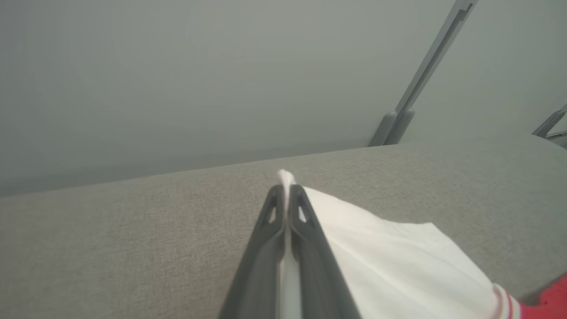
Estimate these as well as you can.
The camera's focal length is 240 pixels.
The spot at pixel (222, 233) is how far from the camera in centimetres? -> About 16.4cm.
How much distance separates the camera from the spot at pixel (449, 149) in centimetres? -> About 30.9cm.
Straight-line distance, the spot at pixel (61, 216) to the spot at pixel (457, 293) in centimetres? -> About 28.5cm.
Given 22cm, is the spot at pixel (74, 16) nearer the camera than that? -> No.
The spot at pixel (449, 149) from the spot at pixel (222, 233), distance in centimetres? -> About 31.0cm.
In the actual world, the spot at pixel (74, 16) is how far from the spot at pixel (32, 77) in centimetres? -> About 10.8cm.
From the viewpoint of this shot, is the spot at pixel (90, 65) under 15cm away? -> No.
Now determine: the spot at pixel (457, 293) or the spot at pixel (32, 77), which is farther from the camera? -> The spot at pixel (32, 77).
